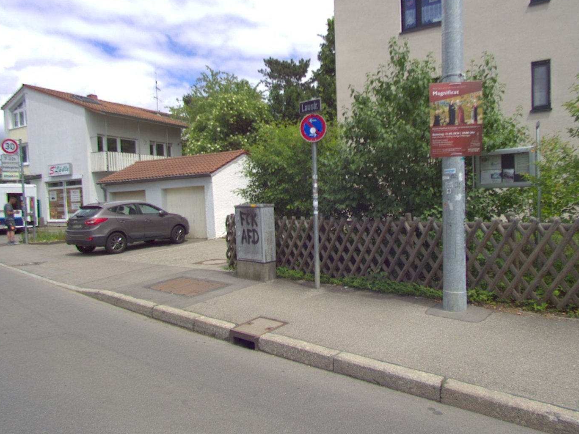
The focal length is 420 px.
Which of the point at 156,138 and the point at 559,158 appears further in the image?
the point at 156,138

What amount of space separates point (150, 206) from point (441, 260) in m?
12.1

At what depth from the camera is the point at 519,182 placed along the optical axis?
5813 millimetres

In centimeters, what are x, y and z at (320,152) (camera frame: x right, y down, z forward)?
(57, -116, 776)

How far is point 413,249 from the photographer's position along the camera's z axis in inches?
228

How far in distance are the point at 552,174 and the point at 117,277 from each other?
829cm

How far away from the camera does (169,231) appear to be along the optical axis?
15650 mm

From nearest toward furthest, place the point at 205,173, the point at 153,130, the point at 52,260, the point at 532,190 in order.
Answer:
the point at 532,190 → the point at 52,260 → the point at 205,173 → the point at 153,130

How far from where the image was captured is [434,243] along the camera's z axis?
579 centimetres

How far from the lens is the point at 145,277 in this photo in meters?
8.90

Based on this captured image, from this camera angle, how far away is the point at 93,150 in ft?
91.9

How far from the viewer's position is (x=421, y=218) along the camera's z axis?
5582 millimetres

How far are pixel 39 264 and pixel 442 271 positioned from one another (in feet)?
39.7

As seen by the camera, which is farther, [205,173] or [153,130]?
[153,130]

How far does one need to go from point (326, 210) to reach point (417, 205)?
5.16ft

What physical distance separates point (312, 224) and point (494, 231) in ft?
9.32

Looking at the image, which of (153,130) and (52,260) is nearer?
(52,260)

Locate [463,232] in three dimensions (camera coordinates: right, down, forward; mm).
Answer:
(2029, 171, 4863)

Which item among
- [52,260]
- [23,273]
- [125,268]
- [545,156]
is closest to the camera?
[545,156]

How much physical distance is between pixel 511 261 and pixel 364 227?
2.07 m

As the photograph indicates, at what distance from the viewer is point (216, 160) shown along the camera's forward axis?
58.6 feet

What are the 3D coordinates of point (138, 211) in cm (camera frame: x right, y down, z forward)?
(-523, -18, 1473)

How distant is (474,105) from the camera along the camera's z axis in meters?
4.74
